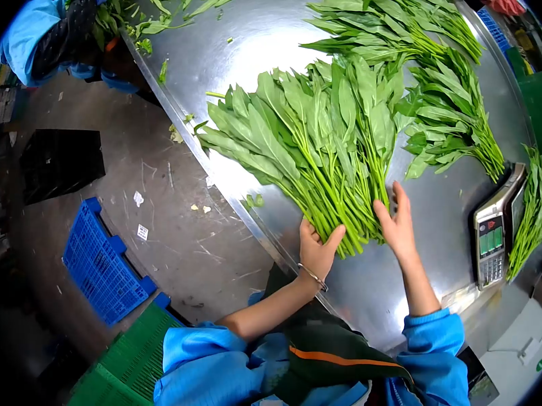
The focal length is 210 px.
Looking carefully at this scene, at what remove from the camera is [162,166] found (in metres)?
1.252

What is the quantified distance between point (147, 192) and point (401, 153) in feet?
4.920

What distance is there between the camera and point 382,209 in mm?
327

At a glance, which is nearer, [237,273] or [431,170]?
[431,170]

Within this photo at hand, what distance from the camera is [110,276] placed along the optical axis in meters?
1.388

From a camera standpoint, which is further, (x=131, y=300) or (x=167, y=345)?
(x=131, y=300)

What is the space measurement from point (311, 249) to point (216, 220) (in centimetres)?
103.5

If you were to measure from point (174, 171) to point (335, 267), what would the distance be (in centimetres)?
117.7

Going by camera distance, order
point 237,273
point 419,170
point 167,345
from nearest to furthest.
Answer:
point 167,345
point 419,170
point 237,273

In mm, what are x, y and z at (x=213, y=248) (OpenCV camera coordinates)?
(-386, 303, 1338)

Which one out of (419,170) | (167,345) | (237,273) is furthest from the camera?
(237,273)

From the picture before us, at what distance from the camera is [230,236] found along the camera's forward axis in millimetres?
1298

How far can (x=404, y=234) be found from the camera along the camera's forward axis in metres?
0.295

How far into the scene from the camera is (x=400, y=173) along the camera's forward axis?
393mm

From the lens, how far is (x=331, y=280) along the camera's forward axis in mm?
456

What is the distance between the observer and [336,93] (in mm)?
324

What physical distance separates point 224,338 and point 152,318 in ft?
5.016

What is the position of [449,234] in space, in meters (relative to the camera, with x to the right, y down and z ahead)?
(0.488, 0.089, 0.410)

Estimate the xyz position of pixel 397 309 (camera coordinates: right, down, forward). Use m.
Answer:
(0.362, 0.313, 0.465)

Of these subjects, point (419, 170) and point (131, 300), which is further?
point (131, 300)

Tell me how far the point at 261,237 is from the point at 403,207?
27.5 cm

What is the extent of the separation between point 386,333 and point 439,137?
60.1cm

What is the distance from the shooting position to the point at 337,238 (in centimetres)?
33.9
